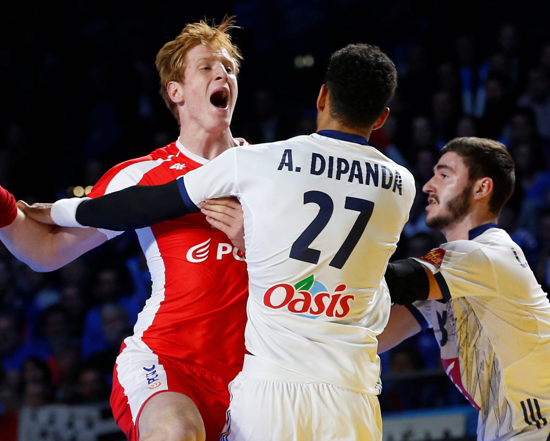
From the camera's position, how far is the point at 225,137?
22.0 ft

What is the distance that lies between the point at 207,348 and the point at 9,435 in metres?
6.10

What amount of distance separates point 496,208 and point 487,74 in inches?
290

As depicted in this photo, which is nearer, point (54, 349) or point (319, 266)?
point (319, 266)

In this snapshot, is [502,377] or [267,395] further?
[502,377]

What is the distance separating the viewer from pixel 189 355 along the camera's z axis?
5.64 m

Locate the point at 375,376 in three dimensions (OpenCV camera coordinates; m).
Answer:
(0.39, 0.60, 5.03)

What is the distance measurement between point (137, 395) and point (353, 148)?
1.33 m

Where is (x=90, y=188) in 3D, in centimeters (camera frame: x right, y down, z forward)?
(-213, -37, 1518)

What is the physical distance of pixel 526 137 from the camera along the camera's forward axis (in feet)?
41.9

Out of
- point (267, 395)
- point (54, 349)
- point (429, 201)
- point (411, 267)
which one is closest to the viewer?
point (267, 395)

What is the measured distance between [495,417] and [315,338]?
7.22ft

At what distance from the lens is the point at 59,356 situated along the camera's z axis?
42.4ft

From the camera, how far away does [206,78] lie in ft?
21.7

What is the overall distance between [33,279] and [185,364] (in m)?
9.17

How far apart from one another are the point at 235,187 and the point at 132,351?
4.04ft

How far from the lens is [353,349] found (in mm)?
4828

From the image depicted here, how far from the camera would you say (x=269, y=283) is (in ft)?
15.8

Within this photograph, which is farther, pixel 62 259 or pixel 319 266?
pixel 62 259

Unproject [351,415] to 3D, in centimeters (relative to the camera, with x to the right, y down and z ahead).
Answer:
(28, 70, 472)

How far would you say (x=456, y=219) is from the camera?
7035 millimetres

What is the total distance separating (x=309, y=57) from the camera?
16578 mm

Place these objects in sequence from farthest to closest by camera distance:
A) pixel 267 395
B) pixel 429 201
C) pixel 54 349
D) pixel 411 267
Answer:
pixel 54 349, pixel 429 201, pixel 411 267, pixel 267 395
